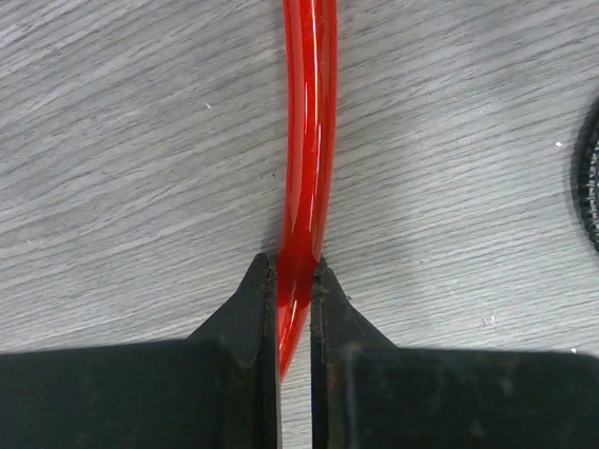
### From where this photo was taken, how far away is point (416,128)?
Roughly 0.124 m.

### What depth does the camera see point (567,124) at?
Roughly 0.119 m.

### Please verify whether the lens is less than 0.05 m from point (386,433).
Yes.

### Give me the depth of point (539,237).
Roughly 0.136 m.

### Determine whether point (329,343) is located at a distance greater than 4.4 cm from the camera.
Yes.

